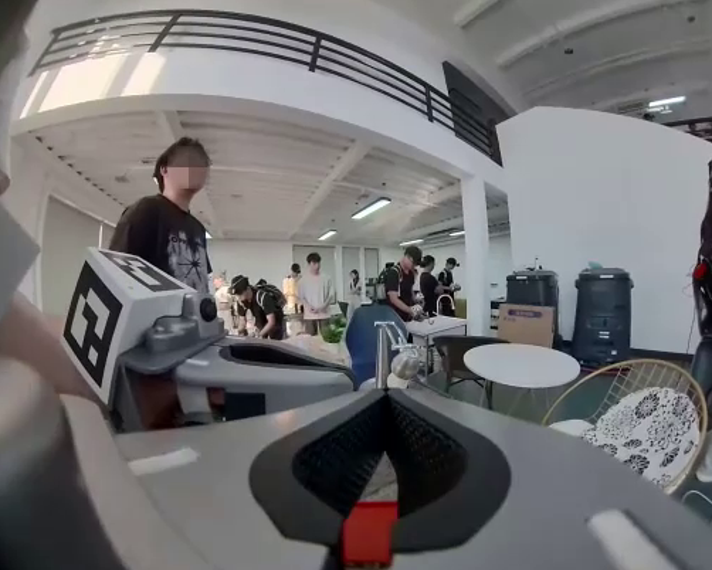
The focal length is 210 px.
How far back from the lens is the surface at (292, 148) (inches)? ~93.2 inches
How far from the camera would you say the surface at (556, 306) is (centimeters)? ~182.3 centimeters
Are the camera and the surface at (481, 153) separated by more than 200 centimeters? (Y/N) Y
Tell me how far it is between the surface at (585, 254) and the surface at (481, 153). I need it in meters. ~1.974 meters
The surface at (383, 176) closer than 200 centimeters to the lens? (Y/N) N
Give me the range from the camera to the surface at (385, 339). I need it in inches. ~23.6 inches
